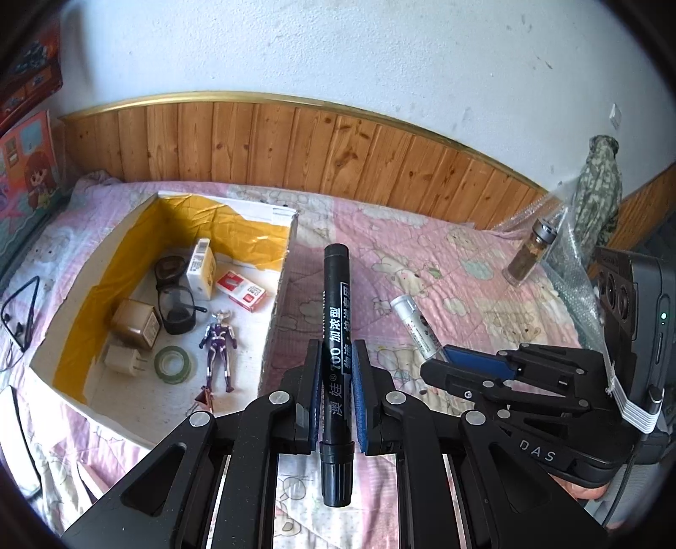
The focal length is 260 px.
**If I'm looking through this camera, how far away is the spot at pixel (340, 157)? Reply in plain English.**
Relative to the camera, the spot at pixel (340, 157) sits at a depth of 56.2 centimetres.

**Which is closest to the camera between the spot at pixel (329, 213) and the spot at pixel (446, 423)? Reply in plain English.**
In this photo, of the spot at pixel (329, 213) and the spot at pixel (446, 423), the one closer to the camera is the spot at pixel (446, 423).

**What is the distance between the spot at pixel (184, 299) and the spot at pixel (446, 423), measured point to point? Reply in plain English.**
Measured in 3D, the distance from the spot at pixel (184, 299) to the spot at pixel (446, 423) is 35.7 centimetres.

**How far is the spot at pixel (120, 256) from where the picture was taken? Reply in plain English.**
The spot at pixel (120, 256) is at a depth of 25.5 centimetres.

